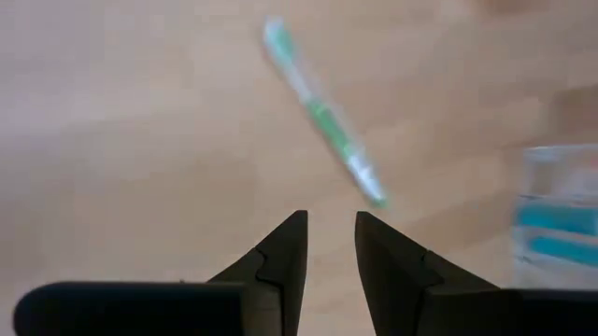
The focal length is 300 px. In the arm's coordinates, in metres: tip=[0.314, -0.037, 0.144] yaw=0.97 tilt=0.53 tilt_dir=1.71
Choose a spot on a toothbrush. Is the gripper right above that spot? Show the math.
Toothbrush: pixel (331, 122)
Where the gripper would land: (243, 194)
Offset right in the image: about 0.076 m
Offset up in the image: about 0.062 m
Image right, in the arm's axes = (cos(yaw), sin(yaw)) = (cos(0.97), sin(0.97)) = (0.565, 0.825)
Image up, in the arm's axes = (-sin(yaw), cos(yaw)) = (-0.825, 0.565)
Move = offset right * image right + offset up * image up = 0.076 * (0.565, 0.825) + 0.062 * (-0.825, 0.565) = (-0.008, 0.098) m
Goal = tip + move = (0.314, -0.037) + (-0.008, 0.098) = (0.306, 0.061) m
Length of the move = sqrt((-0.008)^2 + 0.098^2) = 0.098 m
Lined up (within 0.02 m)? 0.098 >= 0.02, so no
